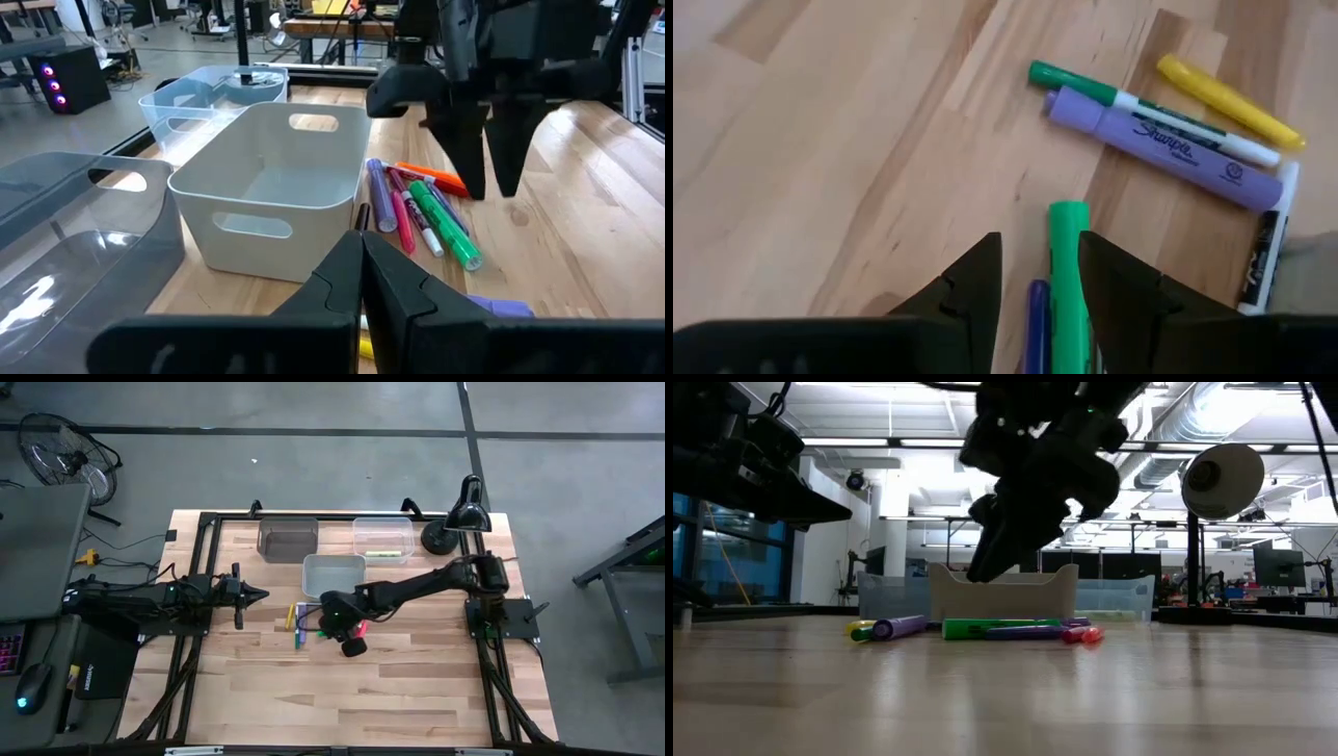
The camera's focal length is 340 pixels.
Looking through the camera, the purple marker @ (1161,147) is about 6 in away.
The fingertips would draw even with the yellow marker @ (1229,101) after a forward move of 3 in.
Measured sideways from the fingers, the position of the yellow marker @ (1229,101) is 4 in to the right.
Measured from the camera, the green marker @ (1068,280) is 5 in away.
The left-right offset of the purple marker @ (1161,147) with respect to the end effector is 2 in to the right.
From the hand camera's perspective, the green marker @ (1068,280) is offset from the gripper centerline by 1 in down.
